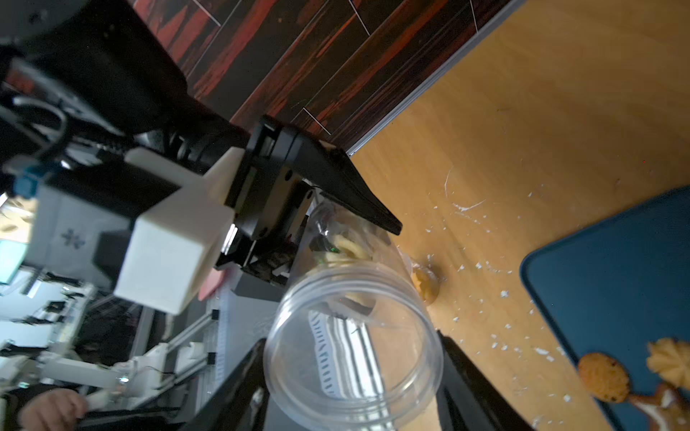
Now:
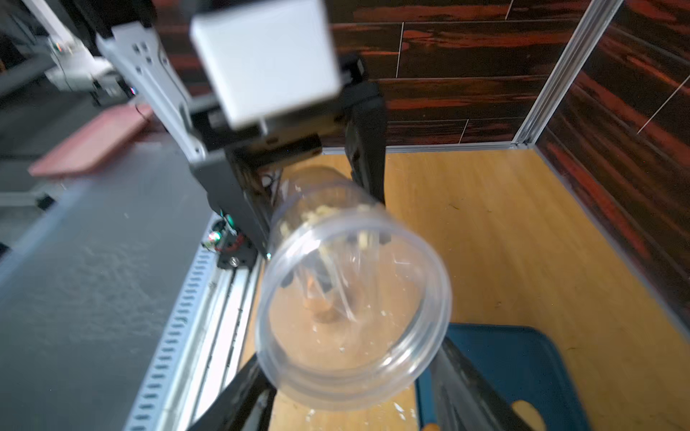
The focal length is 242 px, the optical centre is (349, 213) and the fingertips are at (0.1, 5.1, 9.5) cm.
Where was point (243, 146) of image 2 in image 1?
[252, 250]
